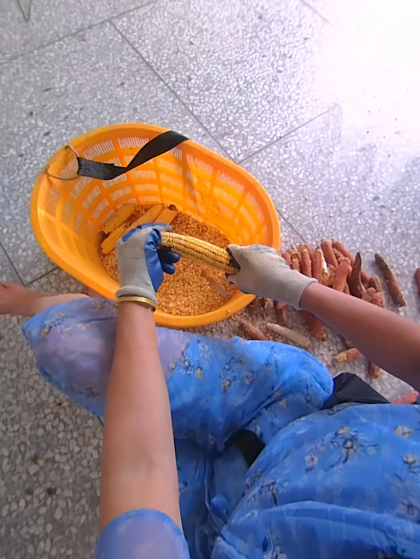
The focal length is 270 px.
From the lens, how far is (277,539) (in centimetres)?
19.6

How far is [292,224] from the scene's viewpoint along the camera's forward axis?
104.8 cm

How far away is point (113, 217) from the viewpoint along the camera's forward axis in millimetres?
980

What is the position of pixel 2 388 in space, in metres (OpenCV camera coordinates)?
(-0.659, 0.347, 0.845)

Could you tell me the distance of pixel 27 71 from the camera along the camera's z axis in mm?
1241

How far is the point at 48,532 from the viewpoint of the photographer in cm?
75.4

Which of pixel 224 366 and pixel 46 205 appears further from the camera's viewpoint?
pixel 46 205

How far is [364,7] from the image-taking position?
1470mm

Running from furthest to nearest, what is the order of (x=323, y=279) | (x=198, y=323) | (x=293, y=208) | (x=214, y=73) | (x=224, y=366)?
(x=214, y=73)
(x=293, y=208)
(x=323, y=279)
(x=198, y=323)
(x=224, y=366)

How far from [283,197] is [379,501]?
1052 millimetres

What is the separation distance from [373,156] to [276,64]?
669 mm

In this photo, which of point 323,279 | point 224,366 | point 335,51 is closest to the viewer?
point 224,366

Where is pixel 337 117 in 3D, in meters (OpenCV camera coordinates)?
(0.584, -0.744, 1.220)

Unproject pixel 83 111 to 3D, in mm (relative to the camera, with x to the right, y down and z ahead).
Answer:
(-563, -745, 1182)

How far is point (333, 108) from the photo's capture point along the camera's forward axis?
4.073 ft

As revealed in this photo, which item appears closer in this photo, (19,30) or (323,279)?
(323,279)

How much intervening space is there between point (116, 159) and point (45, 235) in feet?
1.070

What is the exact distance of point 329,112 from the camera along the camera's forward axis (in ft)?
4.049

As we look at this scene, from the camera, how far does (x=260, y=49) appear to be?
1349 mm

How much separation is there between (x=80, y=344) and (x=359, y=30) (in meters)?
2.135

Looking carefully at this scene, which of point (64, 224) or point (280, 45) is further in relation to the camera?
point (280, 45)

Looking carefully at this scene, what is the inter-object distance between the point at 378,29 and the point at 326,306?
77.69 inches

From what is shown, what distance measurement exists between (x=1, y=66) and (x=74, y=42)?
1.182ft
